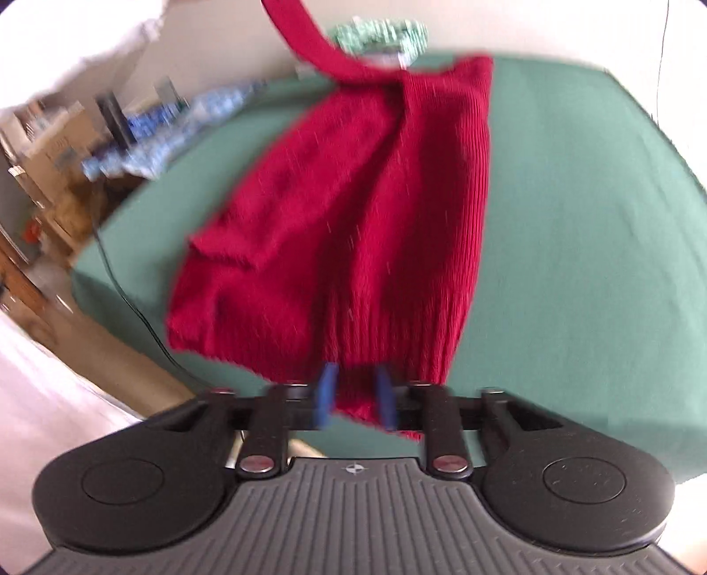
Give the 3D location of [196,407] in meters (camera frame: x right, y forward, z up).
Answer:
(-0.044, 0.079, -0.030)

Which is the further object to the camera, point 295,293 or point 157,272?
point 157,272

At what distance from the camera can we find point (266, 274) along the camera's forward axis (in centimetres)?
20.0

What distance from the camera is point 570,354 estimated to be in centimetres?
14.5

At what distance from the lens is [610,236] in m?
0.184

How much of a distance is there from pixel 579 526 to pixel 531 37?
0.730 metres

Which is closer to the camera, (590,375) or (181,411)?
(181,411)

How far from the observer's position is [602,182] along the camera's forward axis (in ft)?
0.724

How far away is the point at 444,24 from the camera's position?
485 mm

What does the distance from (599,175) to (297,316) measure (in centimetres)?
28.4

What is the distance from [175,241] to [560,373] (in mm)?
336

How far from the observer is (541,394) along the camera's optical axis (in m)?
0.138

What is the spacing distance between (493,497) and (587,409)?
12.0 cm

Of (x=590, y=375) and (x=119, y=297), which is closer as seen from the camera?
(x=590, y=375)

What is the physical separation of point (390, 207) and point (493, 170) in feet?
0.376

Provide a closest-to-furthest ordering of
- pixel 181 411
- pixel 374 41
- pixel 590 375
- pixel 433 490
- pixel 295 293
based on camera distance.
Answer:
pixel 433 490 < pixel 181 411 < pixel 590 375 < pixel 295 293 < pixel 374 41

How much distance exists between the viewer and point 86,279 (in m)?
0.298

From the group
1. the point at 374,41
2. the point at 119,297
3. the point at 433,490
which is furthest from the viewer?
the point at 374,41

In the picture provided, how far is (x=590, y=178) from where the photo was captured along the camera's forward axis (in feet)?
0.743

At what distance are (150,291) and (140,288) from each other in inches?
0.75

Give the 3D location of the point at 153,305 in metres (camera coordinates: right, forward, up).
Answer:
(-0.173, 0.240, -0.007)

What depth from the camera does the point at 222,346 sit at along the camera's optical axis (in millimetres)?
183

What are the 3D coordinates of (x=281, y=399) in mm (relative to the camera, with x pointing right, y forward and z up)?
(-21, 86, -28)
